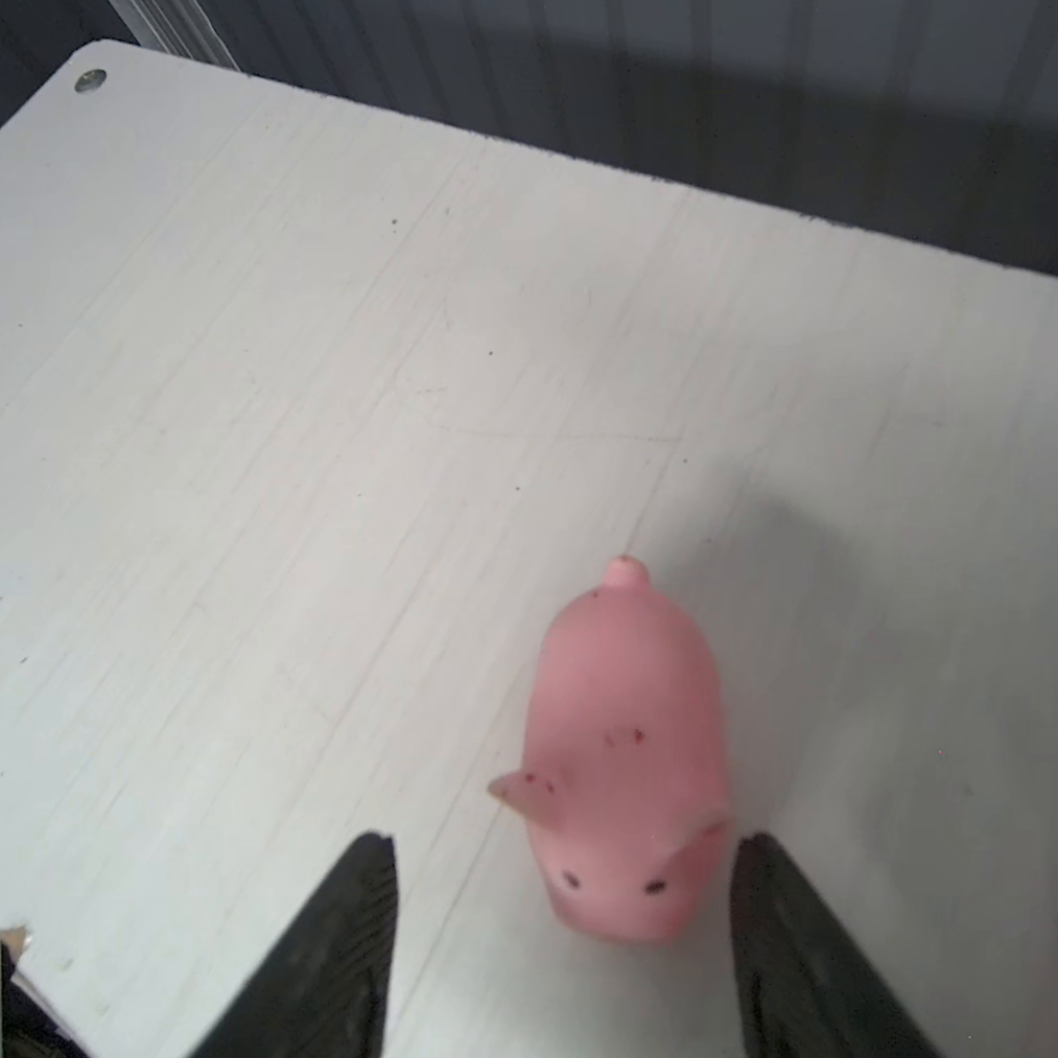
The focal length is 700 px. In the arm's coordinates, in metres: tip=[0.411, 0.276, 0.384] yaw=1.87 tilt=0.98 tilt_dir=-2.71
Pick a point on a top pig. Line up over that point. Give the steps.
Top pig: pixel (618, 728)
Where the gripper would land: (557, 872)
Offset right in the image ≈ 0.009 m
Offset up in the image ≈ 0.016 m
Image right, in the arm's axes = (cos(yaw), sin(yaw)) = (cos(1.87), sin(1.87)) = (-0.295, 0.956)
Image up, in the arm's axes = (-sin(yaw), cos(yaw)) = (-0.956, -0.295)
Move = offset right × image right + offset up × image up = 0.009 × (-0.295, 0.956) + 0.016 × (-0.956, -0.295) = (-0.018, 0.004) m
Target = tip + move = (0.411, 0.276) + (-0.018, 0.004) = (0.393, 0.280) m
Distance to move = √((-0.018)² + 0.004²) = 0.018 m
Lined up before moving (within 0.02 m)? 0.018 < 0.02, so yes
